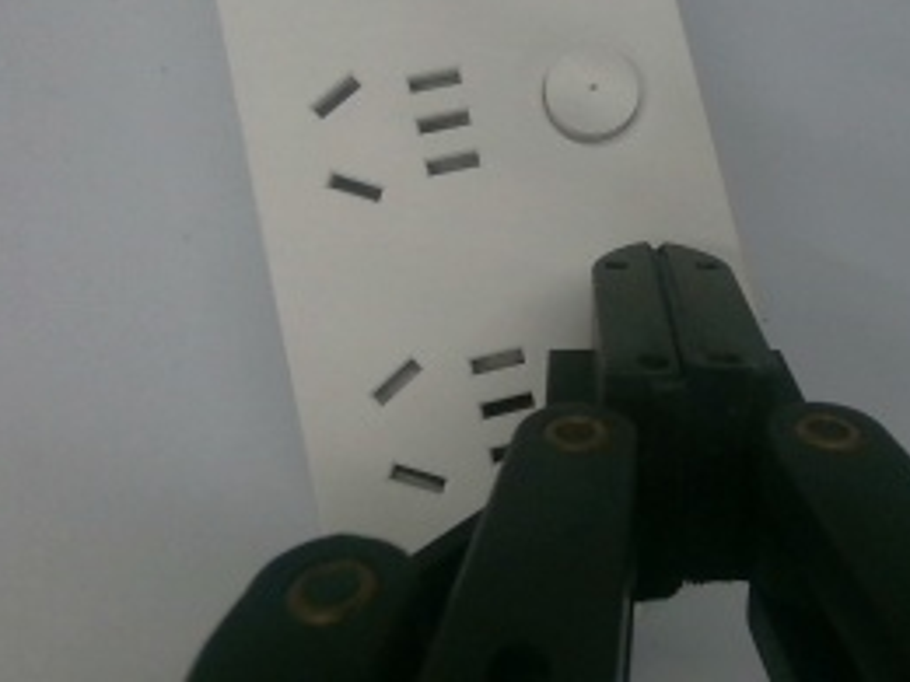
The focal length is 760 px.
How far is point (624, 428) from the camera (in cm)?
7.2
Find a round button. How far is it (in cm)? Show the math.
Location: (589, 92)
Edges: (544, 97), (638, 97)
Size in pixels = 638 - 544 = 94 px
Physical size ≈ 1.4 cm
Distance = focal length × physical size / size in pixels = 760 × 1.4 / 94 = 11.3 cm
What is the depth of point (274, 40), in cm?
10.9
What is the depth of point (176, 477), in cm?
13.1
